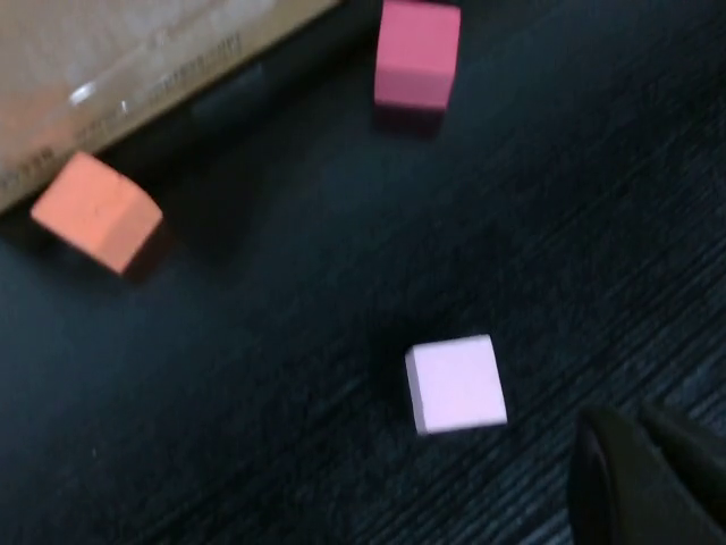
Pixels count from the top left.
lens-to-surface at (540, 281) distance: 341 mm
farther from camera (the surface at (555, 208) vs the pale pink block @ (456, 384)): the surface at (555, 208)
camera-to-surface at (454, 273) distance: 342 mm
